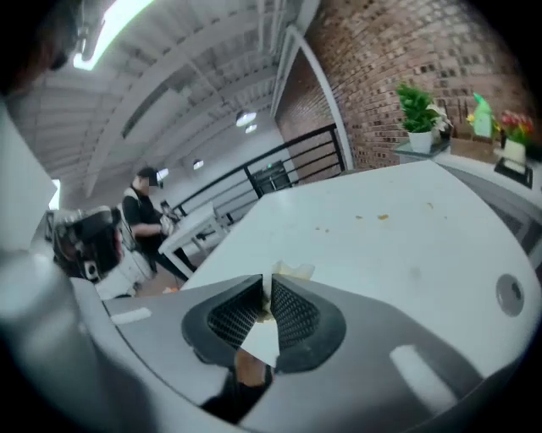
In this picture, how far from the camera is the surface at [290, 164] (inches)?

It's 258.7 in away.

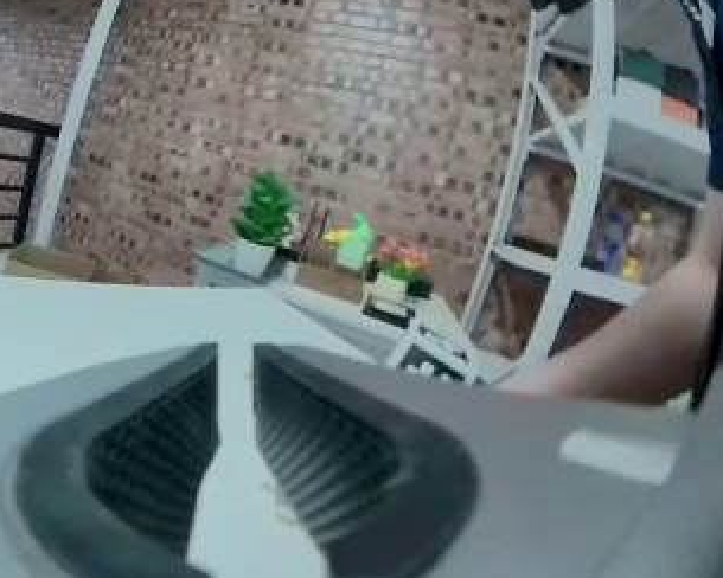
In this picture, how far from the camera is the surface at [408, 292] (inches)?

It's 53.9 in away.

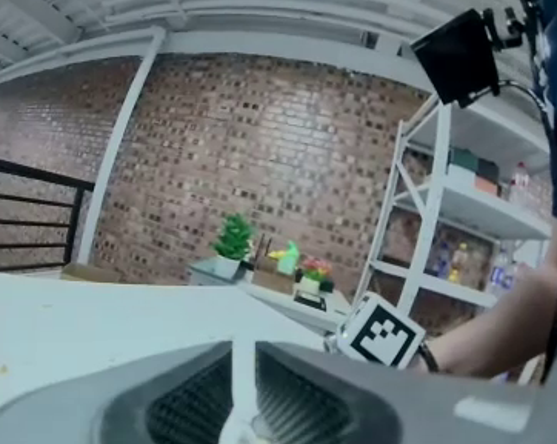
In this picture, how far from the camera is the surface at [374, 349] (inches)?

It's 8.2 in away.

